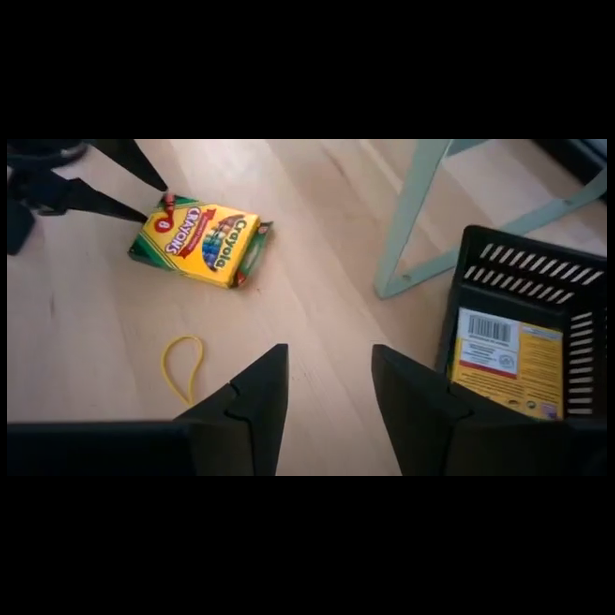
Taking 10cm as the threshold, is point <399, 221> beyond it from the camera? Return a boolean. True
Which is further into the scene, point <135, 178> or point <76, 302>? Point <135, 178>
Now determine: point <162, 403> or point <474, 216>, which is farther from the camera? Point <474, 216>
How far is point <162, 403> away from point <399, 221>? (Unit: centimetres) Approx. 20.7cm
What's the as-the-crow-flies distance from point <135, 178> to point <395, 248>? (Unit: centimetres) Approx. 28.2cm
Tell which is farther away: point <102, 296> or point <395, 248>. Point <102, 296>
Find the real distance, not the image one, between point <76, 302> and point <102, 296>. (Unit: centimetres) Approx. 2.2cm
